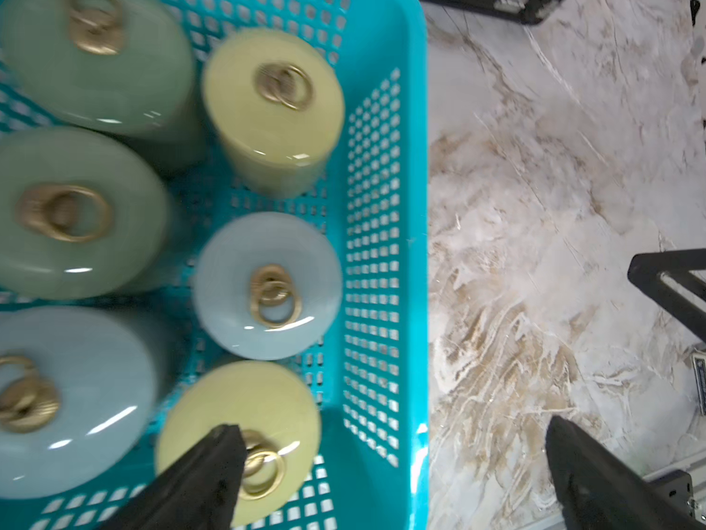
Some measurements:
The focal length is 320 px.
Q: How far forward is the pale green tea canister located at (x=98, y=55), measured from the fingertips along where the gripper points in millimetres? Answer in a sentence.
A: The pale green tea canister located at (x=98, y=55) lies ahead of the gripper tips, along the gripper axis, by 118 millimeters.
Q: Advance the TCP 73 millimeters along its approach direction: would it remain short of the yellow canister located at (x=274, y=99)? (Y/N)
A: Y.
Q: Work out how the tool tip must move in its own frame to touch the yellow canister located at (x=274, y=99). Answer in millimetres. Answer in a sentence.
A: The TCP reaches the yellow canister located at (x=274, y=99) after a tool-frame translation of 68 millimeters left, 82 millimeters up and 132 millimeters forward.
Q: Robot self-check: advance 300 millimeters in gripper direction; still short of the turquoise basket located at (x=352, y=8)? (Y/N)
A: N.
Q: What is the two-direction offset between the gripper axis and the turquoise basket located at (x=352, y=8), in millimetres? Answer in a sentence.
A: To center the turquoise basket located at (x=352, y=8) on the tool axis, the gripper moves 29 millimeters left and 131 millimeters up.
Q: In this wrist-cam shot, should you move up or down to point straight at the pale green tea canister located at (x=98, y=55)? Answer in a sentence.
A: In my own camera frame, to point at the pale green tea canister located at (x=98, y=55) I have to go up.
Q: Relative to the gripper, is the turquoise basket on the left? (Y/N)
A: Y.
